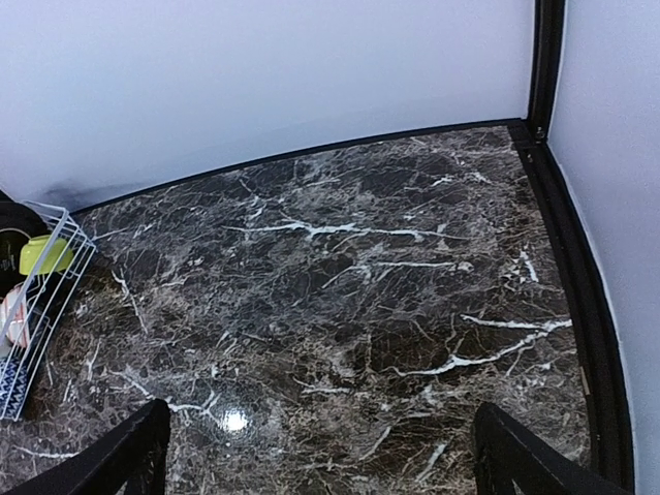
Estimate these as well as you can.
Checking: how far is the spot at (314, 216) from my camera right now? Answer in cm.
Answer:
45.5cm
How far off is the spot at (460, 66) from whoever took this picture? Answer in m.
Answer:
0.415m
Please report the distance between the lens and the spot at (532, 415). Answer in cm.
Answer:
26.1cm
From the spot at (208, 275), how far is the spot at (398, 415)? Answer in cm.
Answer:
30.0cm
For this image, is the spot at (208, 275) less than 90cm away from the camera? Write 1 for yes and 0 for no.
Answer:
1
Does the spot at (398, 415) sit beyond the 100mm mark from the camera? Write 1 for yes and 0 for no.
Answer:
1
